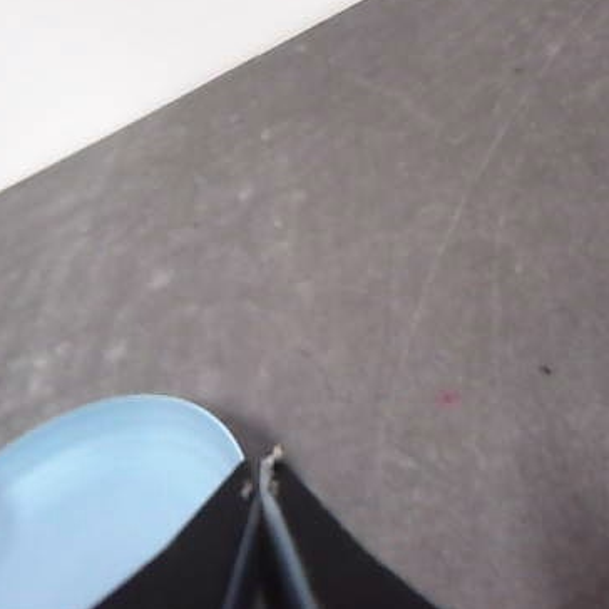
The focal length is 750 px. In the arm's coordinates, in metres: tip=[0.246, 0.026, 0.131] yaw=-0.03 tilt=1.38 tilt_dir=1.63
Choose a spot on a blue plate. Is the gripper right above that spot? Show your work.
Blue plate: pixel (72, 512)
Spot straight below the gripper: below the image
Gap right in the image ≈ -0.147 m
Gap up in the image ≈ 0.147 m
Image right, in the arm's axes = (cos(yaw), sin(yaw)) = (cos(-0.03), sin(-0.03)) = (1.000, -0.030)
Image up, in the arm's axes = (-sin(yaw), cos(yaw)) = (0.030, 1.000)
Move = gap right · image right + gap up · image up = -0.147 · (1.000, -0.030) + 0.147 · (0.030, 1.000) = (-0.143, 0.151) m
Target = tip + move = (0.246, 0.026) + (-0.143, 0.151) = (0.103, 0.177) m
Distance to move = √((-0.143)² + 0.151²) = 0.208 m
Lined up (within 0.02 m)? 0.208 ≥ 0.02, so no
